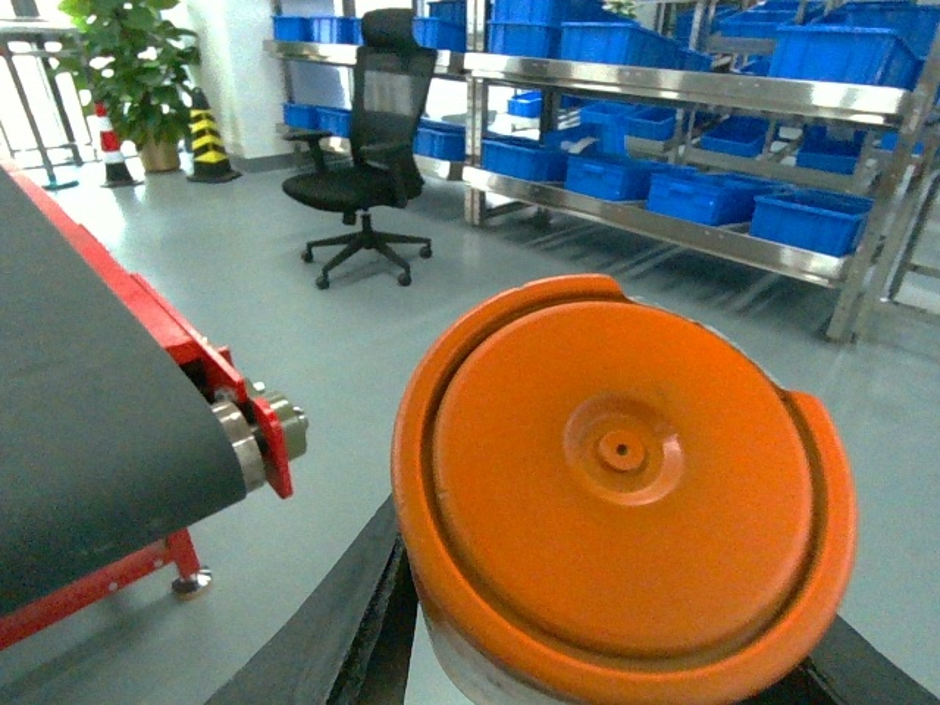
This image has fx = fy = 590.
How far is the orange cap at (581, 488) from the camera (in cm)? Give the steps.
True size ≈ 5.1 cm
Opposite edges: (406, 396), (831, 619)
Apparent size = √((831 - 406)² + (619 - 396)²) = 480 px
Distance from the camera = focal length × true size / apparent size = 590 × 5.1 / 480 = 6.3 cm
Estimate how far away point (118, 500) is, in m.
0.430
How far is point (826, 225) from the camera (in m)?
2.074
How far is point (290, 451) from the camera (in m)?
0.521
